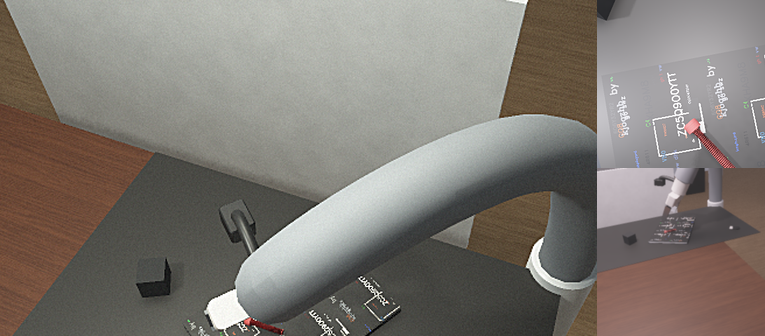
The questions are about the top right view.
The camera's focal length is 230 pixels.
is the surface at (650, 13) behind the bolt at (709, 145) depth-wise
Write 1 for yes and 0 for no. 1
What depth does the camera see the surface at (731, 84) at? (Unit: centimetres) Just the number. 20
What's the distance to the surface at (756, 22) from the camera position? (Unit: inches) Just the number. 8
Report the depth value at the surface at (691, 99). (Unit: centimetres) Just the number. 20
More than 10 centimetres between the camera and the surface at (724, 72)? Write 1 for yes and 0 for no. 1
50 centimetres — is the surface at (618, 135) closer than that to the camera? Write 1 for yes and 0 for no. 1
